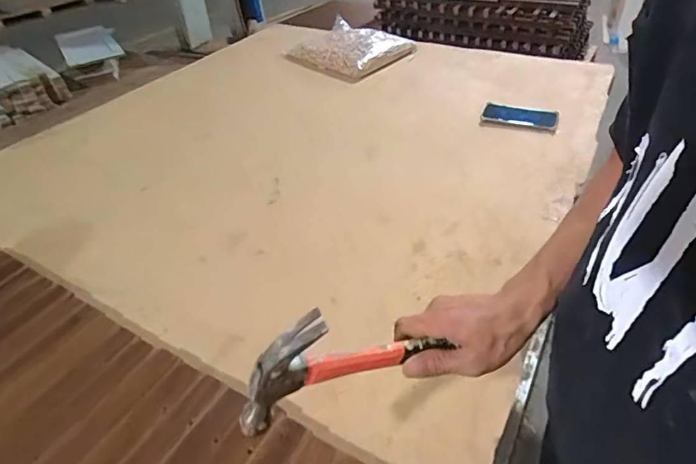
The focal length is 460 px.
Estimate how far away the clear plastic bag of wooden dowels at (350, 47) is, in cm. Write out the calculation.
Edges: (286, 55), (415, 45)
Real size ≈ 40.8 cm
Size in the image = sqrt((415 - 286)^2 + (55 - 45)^2) = 129 px
Distance from the camera = focal length * real size / size in the image = 460 * 40.8 / 129 = 145.5 cm
